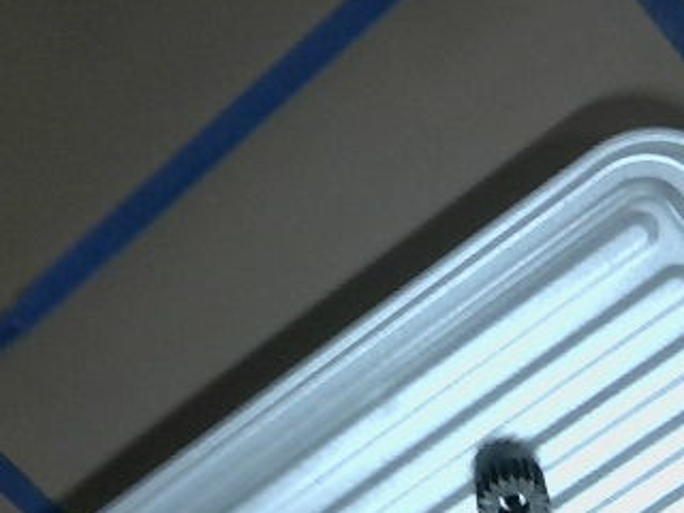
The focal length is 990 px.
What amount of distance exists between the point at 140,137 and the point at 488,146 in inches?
3.86

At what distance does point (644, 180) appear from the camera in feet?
0.887

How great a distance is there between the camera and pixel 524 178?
278mm

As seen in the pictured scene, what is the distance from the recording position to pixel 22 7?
28.6cm

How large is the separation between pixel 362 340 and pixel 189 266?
0.179 ft

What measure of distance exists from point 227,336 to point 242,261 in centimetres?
2.3

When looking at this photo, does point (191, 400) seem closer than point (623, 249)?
No

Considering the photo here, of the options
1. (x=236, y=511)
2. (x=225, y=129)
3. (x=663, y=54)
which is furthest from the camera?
(x=236, y=511)

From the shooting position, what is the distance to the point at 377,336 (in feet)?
0.952

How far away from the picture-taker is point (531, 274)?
281mm

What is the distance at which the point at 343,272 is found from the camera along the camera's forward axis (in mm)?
290

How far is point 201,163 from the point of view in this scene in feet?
0.946

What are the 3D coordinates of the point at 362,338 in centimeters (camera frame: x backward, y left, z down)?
(-29.1, -0.6, 2.4)

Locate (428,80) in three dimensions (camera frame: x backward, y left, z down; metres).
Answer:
(-0.275, -0.024, -0.049)

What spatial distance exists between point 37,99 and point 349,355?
0.113m

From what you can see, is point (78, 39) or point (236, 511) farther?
point (236, 511)

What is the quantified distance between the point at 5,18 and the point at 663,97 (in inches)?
7.19

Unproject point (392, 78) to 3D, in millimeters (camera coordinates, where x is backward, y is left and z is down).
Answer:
(-276, -14, -49)

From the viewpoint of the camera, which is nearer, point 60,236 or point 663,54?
point 663,54

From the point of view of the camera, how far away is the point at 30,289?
0.303m

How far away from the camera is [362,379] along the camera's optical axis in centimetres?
29.4

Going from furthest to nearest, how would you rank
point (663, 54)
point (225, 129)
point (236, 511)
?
point (236, 511)
point (225, 129)
point (663, 54)

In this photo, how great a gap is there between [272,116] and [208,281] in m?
0.052
